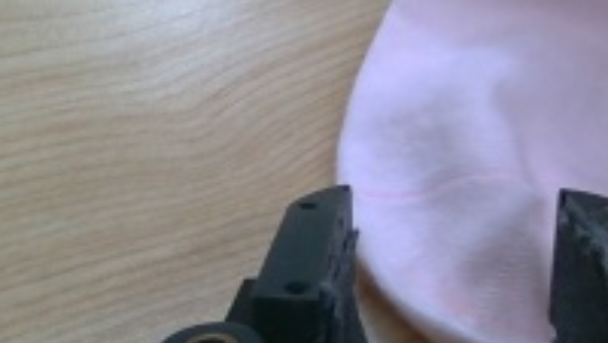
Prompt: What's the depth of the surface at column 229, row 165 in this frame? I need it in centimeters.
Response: 12.6 cm

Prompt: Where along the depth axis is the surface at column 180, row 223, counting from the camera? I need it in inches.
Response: 4.7 in

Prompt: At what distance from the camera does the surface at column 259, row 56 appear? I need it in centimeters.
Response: 14.4 cm

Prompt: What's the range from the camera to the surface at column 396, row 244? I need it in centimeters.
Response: 9.9 cm

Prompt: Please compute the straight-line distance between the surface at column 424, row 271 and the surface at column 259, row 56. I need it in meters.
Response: 0.067 m

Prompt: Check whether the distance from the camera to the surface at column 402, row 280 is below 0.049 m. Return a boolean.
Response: False

